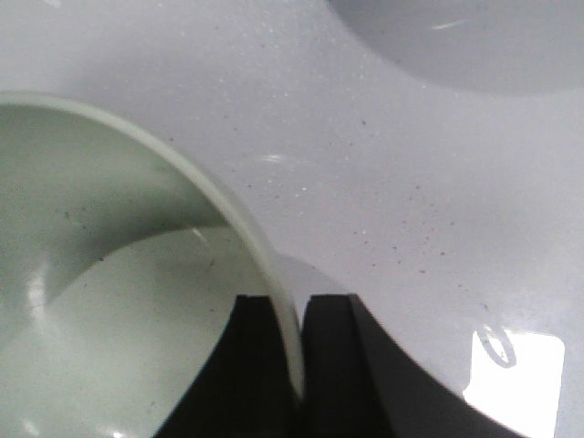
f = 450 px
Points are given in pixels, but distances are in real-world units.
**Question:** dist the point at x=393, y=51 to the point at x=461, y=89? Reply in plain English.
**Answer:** 29 millimeters

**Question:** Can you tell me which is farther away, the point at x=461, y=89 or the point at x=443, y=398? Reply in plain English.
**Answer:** The point at x=461, y=89 lies farther out.

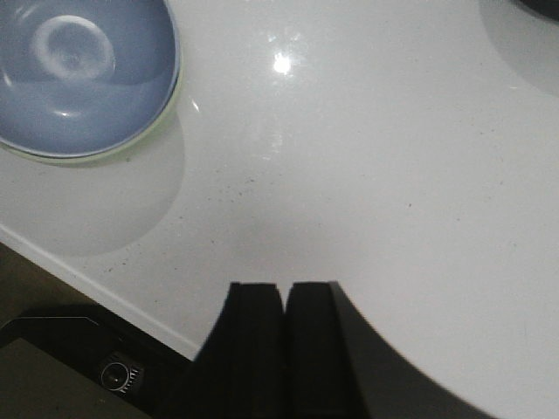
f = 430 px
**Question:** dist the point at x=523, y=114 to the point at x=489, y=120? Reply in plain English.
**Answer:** 30 millimeters

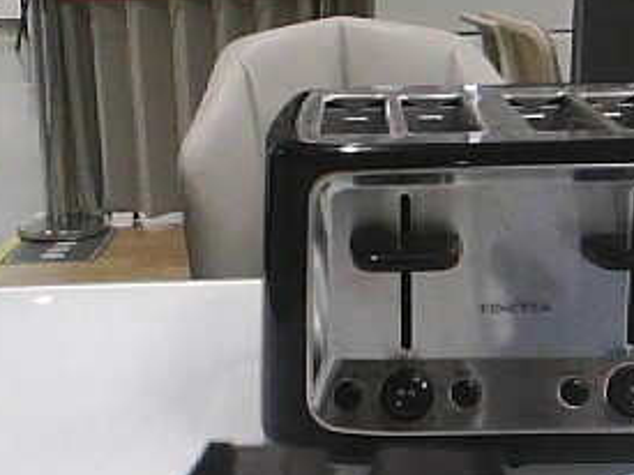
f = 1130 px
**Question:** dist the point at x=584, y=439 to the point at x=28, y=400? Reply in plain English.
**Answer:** 347 millimeters

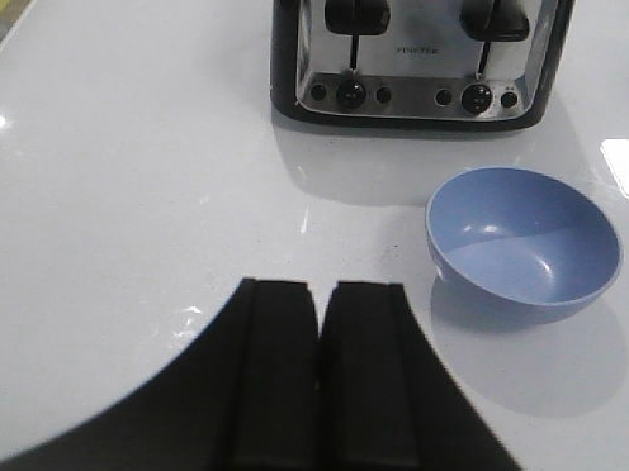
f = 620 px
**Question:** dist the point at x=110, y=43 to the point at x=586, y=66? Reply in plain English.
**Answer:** 547 millimeters

